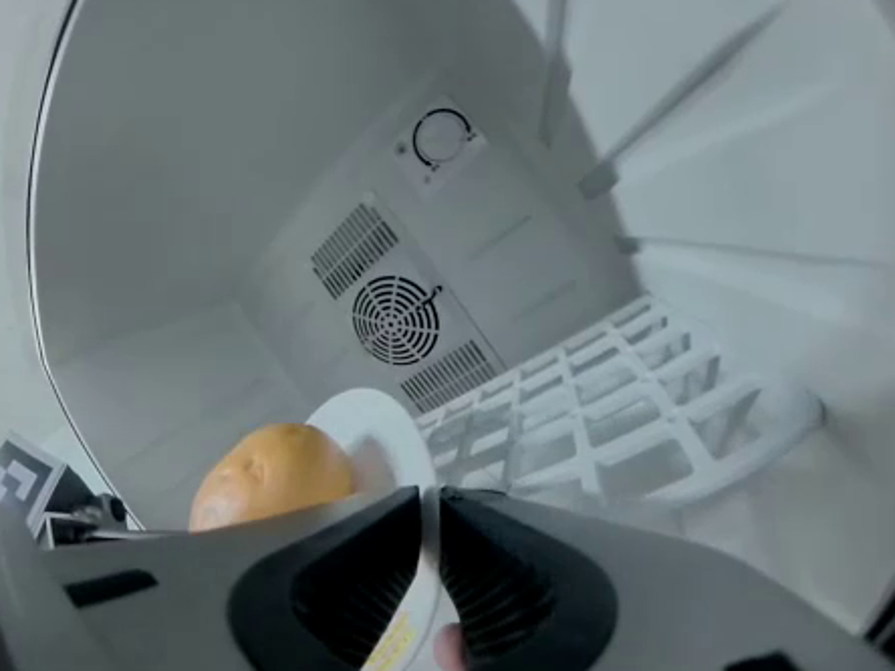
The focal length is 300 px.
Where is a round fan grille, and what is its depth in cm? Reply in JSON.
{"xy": [396, 319], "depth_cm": 25.0}
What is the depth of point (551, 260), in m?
0.211
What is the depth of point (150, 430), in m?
0.200
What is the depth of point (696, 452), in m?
0.070
